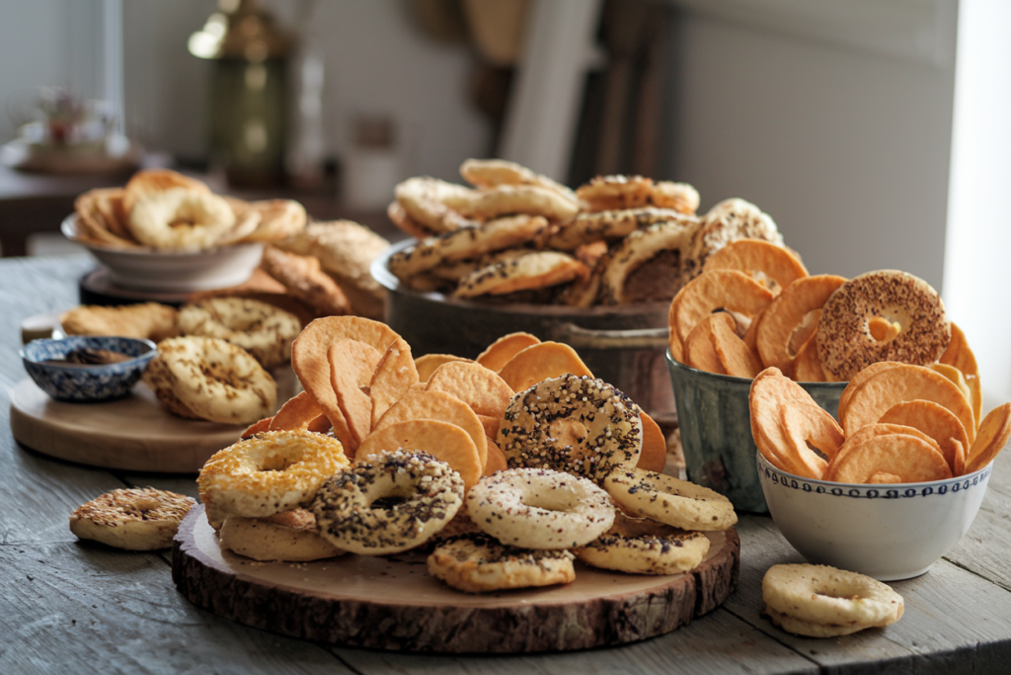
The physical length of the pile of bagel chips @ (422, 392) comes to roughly 10.1 inches.
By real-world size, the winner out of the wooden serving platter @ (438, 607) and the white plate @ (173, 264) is the wooden serving platter.
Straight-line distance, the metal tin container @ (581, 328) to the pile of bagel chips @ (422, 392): 11.2 inches.
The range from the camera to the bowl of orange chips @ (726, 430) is 46.7 inches.
